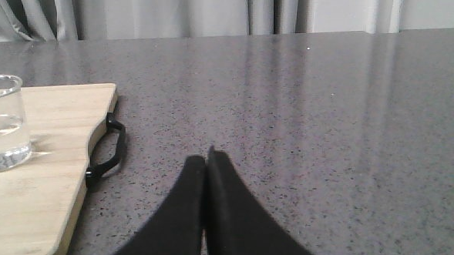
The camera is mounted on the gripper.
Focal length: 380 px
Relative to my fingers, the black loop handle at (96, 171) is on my left.
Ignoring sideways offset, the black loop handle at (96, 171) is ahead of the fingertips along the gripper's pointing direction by 5.9 in.
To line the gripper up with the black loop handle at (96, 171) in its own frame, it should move 3.3 in to the left and 3.8 in down.
